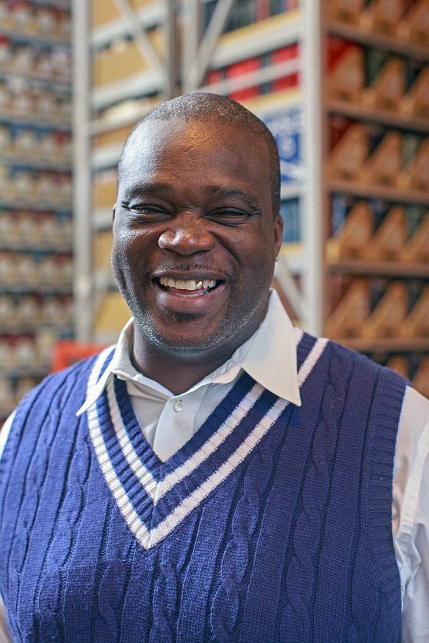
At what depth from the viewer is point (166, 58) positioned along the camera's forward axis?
3766 millimetres

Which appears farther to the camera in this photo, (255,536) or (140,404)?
(140,404)

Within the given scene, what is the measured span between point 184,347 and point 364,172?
7.82ft

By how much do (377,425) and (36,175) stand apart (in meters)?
4.91

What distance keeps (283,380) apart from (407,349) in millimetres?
2502

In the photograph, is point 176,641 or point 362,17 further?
point 362,17

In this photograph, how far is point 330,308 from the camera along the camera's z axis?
3.20 metres

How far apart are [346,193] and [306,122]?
1.17 feet

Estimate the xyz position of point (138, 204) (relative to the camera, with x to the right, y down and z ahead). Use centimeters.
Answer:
(-11, -17, 110)

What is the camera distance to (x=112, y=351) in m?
1.38

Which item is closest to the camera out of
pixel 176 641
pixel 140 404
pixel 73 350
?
pixel 176 641

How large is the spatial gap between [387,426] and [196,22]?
294cm

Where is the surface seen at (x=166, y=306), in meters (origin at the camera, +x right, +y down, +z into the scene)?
(-0.07, -0.02, 1.09)

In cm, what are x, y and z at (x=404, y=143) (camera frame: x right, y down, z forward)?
(88, -83, 348)

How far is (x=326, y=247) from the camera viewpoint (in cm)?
310

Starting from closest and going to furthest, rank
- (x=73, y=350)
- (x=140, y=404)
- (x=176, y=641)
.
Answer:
(x=176, y=641), (x=140, y=404), (x=73, y=350)

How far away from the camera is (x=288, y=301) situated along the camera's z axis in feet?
10.6

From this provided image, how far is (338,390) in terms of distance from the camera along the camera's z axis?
1.17m

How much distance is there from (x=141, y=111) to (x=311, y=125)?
134 cm

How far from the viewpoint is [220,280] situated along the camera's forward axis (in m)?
1.09

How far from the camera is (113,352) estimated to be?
1.37m

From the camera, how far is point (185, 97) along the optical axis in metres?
1.15

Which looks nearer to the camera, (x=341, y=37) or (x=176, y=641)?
(x=176, y=641)
